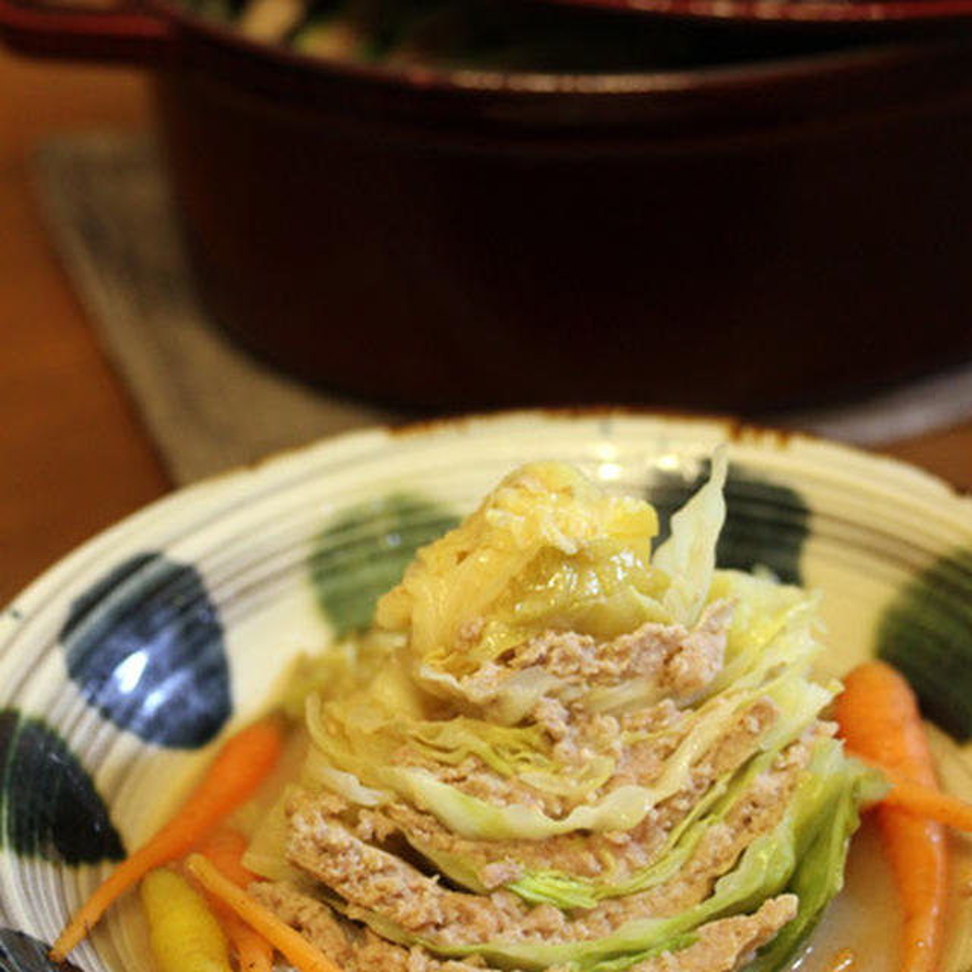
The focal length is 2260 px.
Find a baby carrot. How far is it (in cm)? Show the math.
Location: (186, 823)
Opposite edges: (49, 954), (280, 726)
Apparent size = √((280 - 49)² + (954 - 726)²) = 325 px
Actual size ≈ 7.5 cm
Distance = focal length × actual size / apparent size = 2260 × 7.5 / 325 = 52.2 cm
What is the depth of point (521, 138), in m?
0.660
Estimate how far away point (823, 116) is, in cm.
66.2
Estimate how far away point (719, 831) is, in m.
0.480
